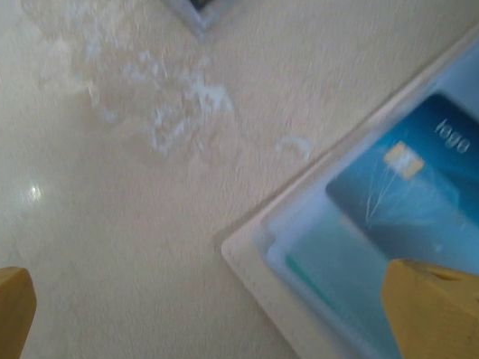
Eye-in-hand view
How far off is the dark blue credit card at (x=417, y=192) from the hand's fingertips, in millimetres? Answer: Around 80 millimetres, I'd say.
